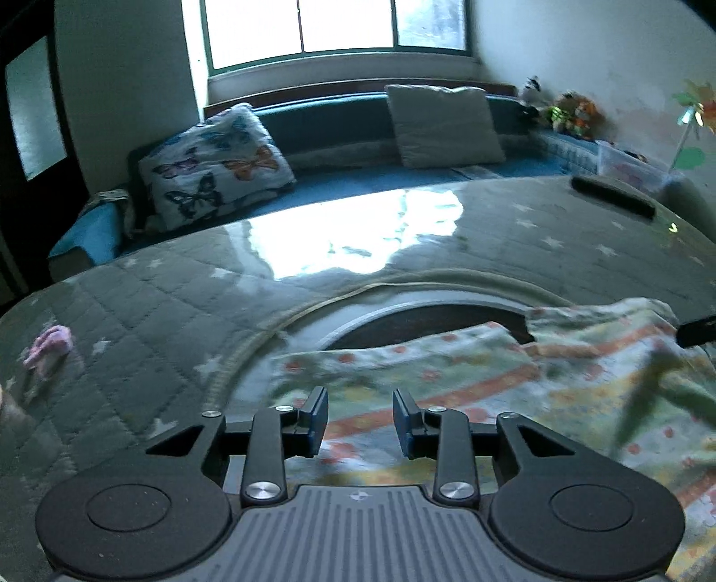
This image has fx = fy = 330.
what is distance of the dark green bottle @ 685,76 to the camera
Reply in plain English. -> I don't see any dark green bottle in this image.
Report the depth value at the butterfly pillow @ 215,166. Reply in plain English. -> Its depth is about 1216mm.
Let me know the depth of the quilted star cover @ 157,314. Reply in plain English. -> Somewhere near 262mm.
From where the camera sits, does pixel 377,187 lie nearer than the pastel patterned garment @ 492,372? Answer yes or no. -> no
